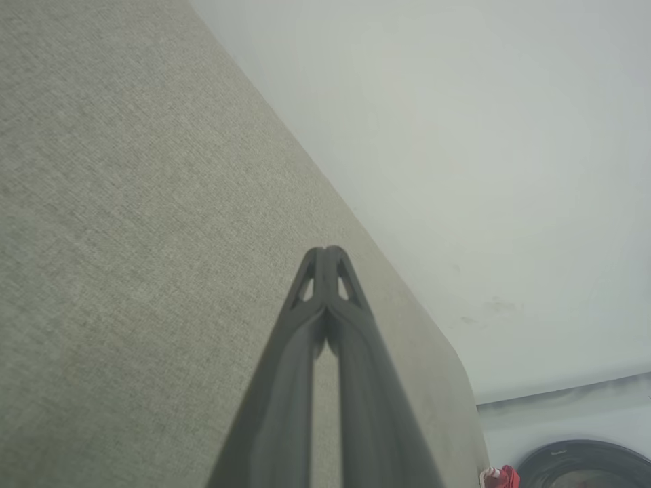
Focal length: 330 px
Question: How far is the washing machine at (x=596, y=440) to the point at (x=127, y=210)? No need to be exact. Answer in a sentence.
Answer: As the crow flies, the washing machine at (x=596, y=440) to the point at (x=127, y=210) is 133 cm.

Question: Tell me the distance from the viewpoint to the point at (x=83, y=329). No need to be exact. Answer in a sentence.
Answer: From the lens, the point at (x=83, y=329) is about 16 cm away.

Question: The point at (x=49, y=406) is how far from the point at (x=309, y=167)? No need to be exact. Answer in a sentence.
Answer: distance from the point at (x=309, y=167) to the point at (x=49, y=406) is roughly 36 cm

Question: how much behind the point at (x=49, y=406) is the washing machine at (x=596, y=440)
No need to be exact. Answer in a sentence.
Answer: Relative to the camera, the washing machine at (x=596, y=440) is deeper than the point at (x=49, y=406) by 81 cm.

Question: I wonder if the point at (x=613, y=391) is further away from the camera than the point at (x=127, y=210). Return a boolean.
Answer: true

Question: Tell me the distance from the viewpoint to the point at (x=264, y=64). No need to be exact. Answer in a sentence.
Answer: The distance between the lens and the point at (x=264, y=64) is 56 cm.

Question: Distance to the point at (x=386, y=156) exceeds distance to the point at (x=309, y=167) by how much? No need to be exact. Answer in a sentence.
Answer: Taking the point at (x=309, y=167) as the reference, the point at (x=386, y=156) is farther away by 20 cm.

